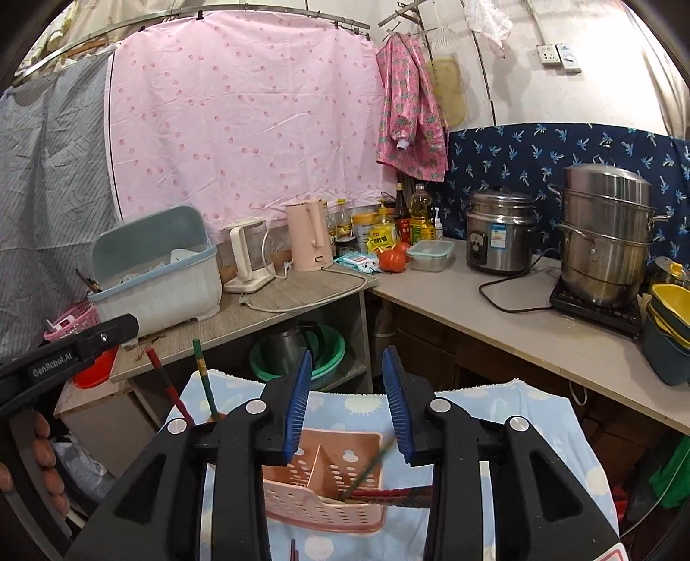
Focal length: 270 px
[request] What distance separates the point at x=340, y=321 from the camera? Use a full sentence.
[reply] In camera coordinates, the point at x=340, y=321 has a depth of 976 millimeters.
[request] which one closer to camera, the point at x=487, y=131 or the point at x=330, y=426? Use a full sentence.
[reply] The nearer to the camera, of the point at x=487, y=131 and the point at x=330, y=426, is the point at x=330, y=426.
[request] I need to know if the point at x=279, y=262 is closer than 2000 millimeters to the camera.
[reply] yes
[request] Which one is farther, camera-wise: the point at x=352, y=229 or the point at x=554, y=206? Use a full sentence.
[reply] In this photo, of the point at x=352, y=229 and the point at x=554, y=206, the more distant one is the point at x=352, y=229.
